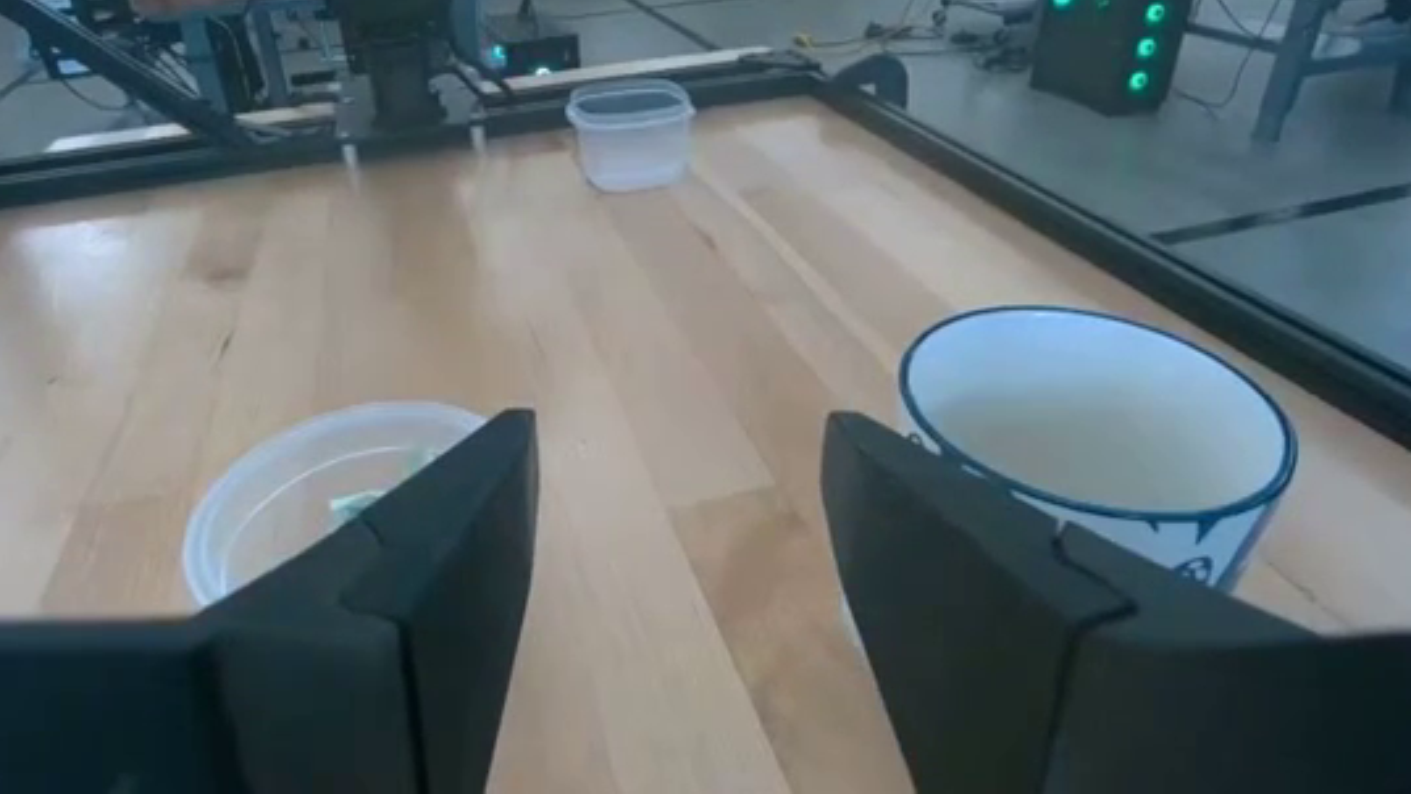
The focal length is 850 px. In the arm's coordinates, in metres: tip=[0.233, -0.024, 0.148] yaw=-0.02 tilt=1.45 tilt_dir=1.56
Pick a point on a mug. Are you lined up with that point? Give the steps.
Mug: pixel (1070, 403)
Spot straight below the gripper: below the image
Gap right in the image ≈ 0.115 m
Gap up in the image ≈ 0.112 m
Image right, in the arm's axes = (cos(yaw), sin(yaw)) = (cos(-0.02), sin(-0.02)) = (1.000, -0.020)
Image up, in the arm's axes = (-sin(yaw), cos(yaw)) = (0.020, 1.000)
Move = gap right * image right + gap up * image up = 0.115 * (1.000, -0.020) + 0.112 * (0.020, 1.000) = (0.117, 0.110) m
Goal = tip + move = (0.233, -0.024) + (0.117, 0.110) = (0.350, 0.086) m
Distance to move = sqrt(0.117^2 + 0.110^2) = 0.161 m
Lined up (within 0.02 m)? 0.161 >= 0.02, so no
